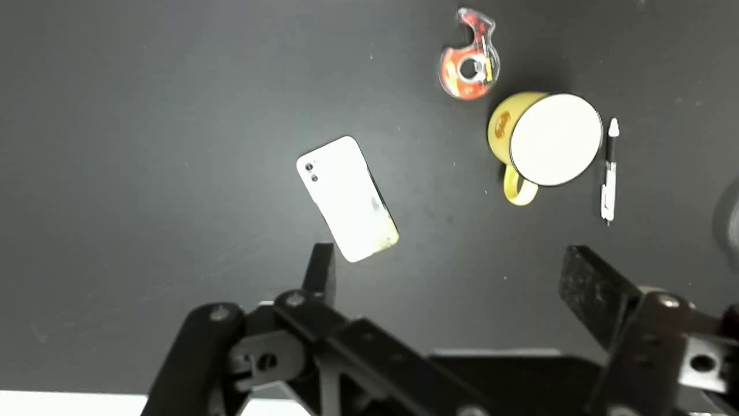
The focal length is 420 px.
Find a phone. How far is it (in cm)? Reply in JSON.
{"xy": [349, 196], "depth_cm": 51.5}
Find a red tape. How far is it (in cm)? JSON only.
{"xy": [477, 48], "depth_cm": 46.2}
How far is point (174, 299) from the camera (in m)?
0.546
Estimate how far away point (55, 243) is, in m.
0.507
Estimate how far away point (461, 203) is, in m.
0.534
